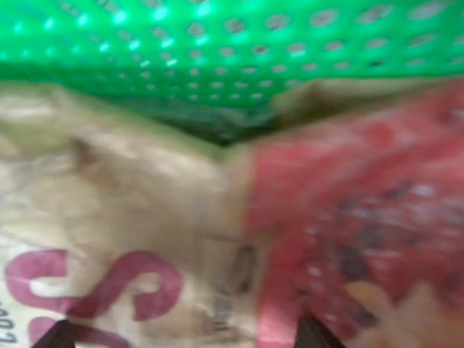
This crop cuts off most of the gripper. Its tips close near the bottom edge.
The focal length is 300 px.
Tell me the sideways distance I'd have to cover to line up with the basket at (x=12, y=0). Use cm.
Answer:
left: 3.6 cm
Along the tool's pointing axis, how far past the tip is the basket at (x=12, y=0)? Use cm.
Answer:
0.5 cm
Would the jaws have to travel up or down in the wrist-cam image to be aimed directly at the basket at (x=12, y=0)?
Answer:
up
